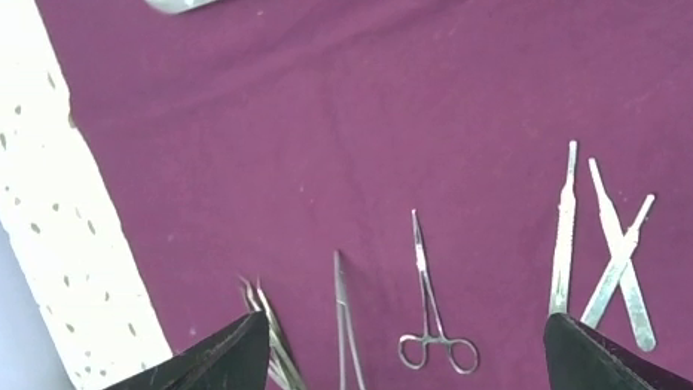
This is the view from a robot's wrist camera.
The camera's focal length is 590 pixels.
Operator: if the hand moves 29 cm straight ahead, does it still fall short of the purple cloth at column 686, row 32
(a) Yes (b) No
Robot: b
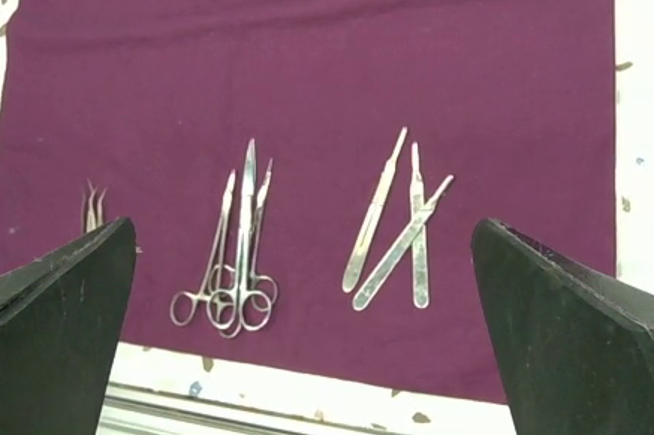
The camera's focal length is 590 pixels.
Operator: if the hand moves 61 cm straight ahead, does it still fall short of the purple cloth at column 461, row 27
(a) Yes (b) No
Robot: b
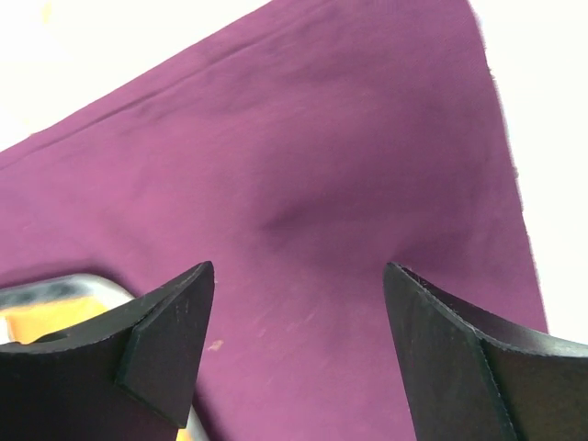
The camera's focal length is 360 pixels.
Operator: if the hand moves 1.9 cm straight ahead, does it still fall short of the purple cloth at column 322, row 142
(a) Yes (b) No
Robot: a
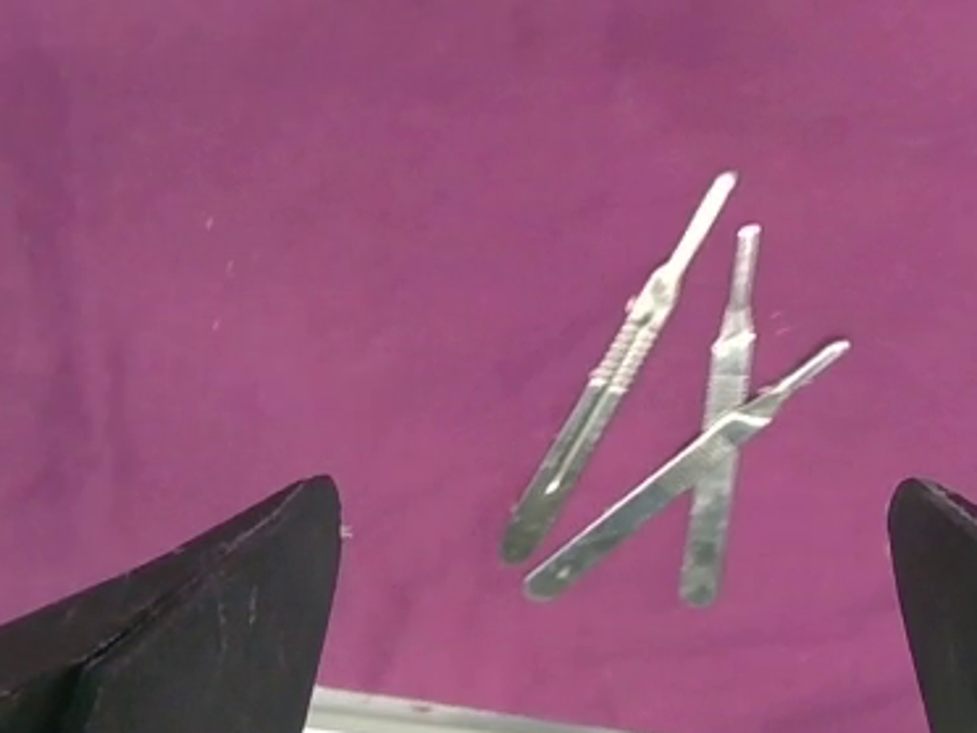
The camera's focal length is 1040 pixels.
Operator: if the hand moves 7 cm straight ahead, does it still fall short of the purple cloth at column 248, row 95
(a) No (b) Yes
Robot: b
